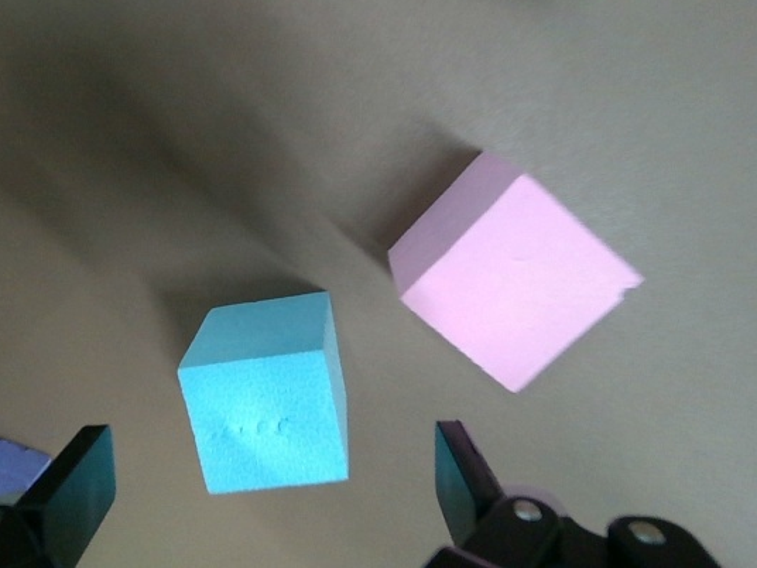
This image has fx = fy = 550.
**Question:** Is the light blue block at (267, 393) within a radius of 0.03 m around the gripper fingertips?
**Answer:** no

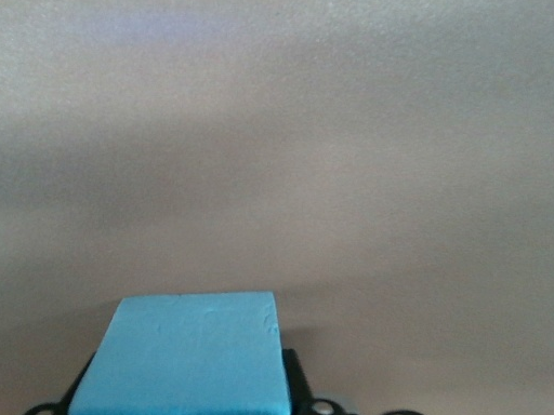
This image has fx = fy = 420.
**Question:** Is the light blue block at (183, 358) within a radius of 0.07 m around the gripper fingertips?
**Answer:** yes

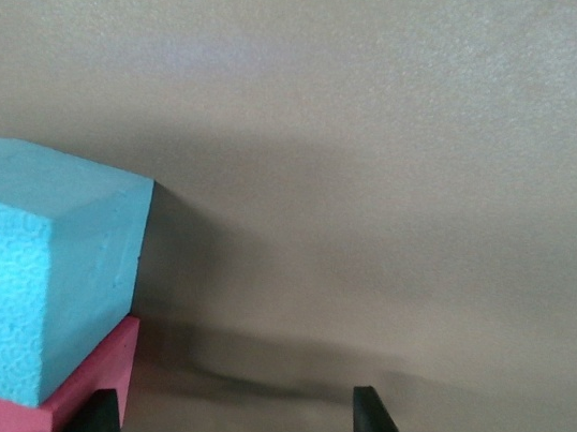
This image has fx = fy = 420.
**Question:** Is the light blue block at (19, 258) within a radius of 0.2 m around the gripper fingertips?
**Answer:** yes

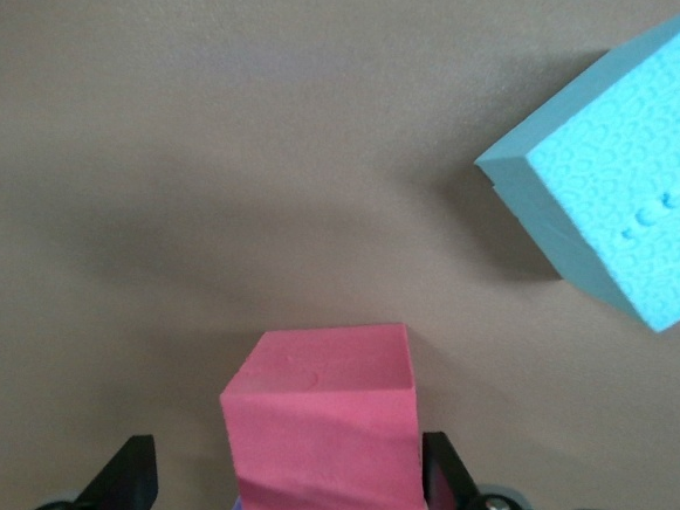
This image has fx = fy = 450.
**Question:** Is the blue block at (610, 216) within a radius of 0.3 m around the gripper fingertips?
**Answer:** yes

